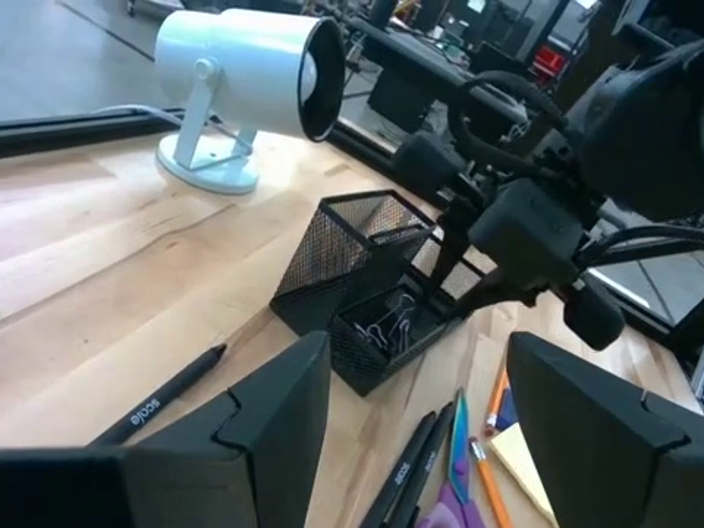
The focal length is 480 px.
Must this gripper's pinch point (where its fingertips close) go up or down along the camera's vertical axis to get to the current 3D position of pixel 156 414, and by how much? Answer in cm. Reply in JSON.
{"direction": "down", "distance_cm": 6.0}

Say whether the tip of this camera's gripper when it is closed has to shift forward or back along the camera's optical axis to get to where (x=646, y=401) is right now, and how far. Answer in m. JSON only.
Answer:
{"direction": "back", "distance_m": 0.040}

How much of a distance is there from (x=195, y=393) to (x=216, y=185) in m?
0.253

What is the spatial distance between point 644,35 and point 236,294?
307 millimetres

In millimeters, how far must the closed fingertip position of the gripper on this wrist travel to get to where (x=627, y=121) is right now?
163

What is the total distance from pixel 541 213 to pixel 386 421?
174mm

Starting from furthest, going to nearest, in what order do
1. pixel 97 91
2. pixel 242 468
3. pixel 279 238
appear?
1. pixel 97 91
2. pixel 279 238
3. pixel 242 468

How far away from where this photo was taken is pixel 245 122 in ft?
1.453

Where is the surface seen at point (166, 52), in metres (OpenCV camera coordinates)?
(-0.165, -0.189, 0.432)

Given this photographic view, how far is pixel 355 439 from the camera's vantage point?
0.988 ft

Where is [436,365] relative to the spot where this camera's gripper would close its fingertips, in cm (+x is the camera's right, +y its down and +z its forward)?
(5.6, 6.7, 29.1)

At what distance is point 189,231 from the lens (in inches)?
16.13

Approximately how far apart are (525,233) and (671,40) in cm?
12.3

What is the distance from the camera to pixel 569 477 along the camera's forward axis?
0.250 feet

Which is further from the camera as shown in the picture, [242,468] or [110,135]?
[110,135]

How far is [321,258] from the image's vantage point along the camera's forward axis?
0.351 metres

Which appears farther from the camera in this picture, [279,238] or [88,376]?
[279,238]

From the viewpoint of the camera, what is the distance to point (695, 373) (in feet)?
1.989

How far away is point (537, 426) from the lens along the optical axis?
0.288 feet

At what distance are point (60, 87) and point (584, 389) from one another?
2751mm

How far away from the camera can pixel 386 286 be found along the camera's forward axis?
42.8cm

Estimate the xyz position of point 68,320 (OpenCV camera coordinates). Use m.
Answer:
(-0.165, 0.033, 0.284)

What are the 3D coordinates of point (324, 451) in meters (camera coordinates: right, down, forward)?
(-0.016, 0.112, 0.284)

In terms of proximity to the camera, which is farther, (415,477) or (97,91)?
(97,91)

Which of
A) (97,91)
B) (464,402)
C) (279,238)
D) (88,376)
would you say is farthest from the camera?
(97,91)

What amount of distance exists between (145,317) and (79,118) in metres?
0.253

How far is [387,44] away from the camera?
42.30 inches
